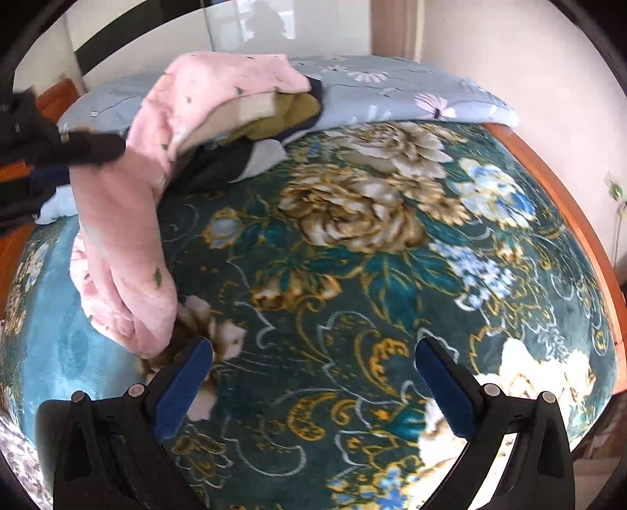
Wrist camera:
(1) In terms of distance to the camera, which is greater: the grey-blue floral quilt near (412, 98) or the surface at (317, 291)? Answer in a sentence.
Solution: For the grey-blue floral quilt near (412, 98) versus the surface at (317, 291), the deeper object is the grey-blue floral quilt near (412, 98).
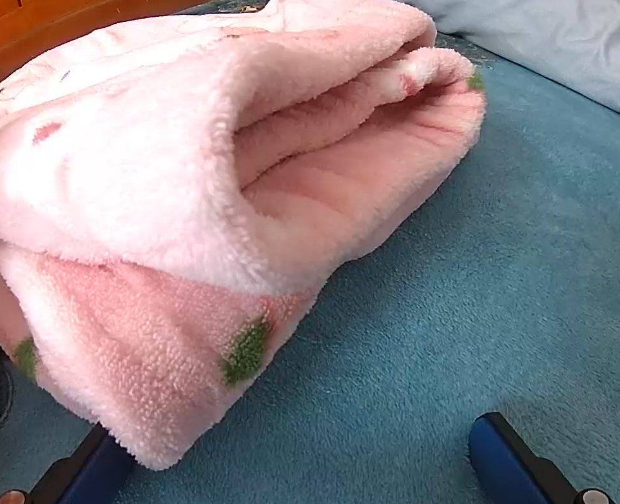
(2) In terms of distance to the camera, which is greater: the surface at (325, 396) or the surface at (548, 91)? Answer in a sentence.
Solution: For the surface at (325, 396) versus the surface at (548, 91), the deeper object is the surface at (548, 91).
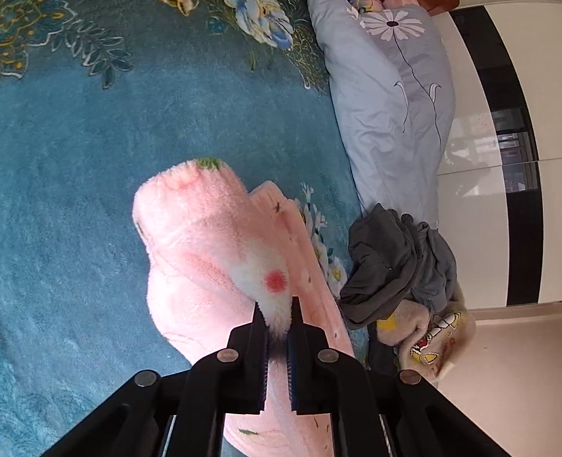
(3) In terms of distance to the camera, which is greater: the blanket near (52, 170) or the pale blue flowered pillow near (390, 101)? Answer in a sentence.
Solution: For the blanket near (52, 170) versus the pale blue flowered pillow near (390, 101), the deeper object is the pale blue flowered pillow.
